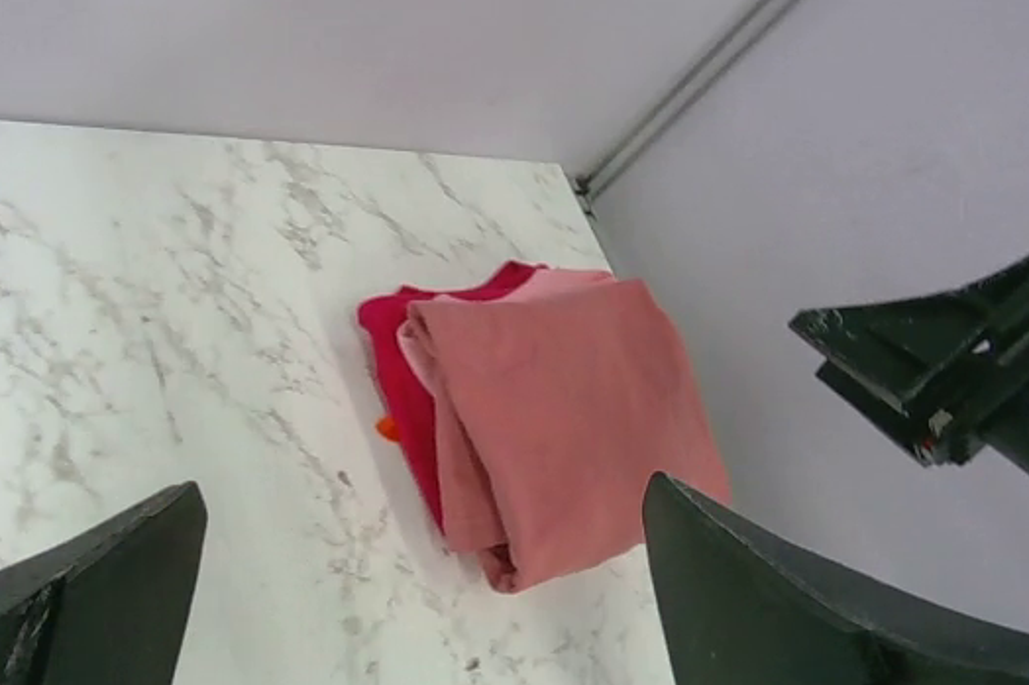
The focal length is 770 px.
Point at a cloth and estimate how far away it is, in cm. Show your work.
Location: (568, 401)
Endpoints: (551, 296), (595, 564)
Size in the image = √((595 − 551)² + (564 − 296)²) = 272 px
True size ≈ 21.0 cm
Depth = focal length × true size / size in the image = 770 × 21.0 / 272 = 59.4 cm
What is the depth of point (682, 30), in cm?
73.7
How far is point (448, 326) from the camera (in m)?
0.540
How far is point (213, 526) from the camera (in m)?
0.502
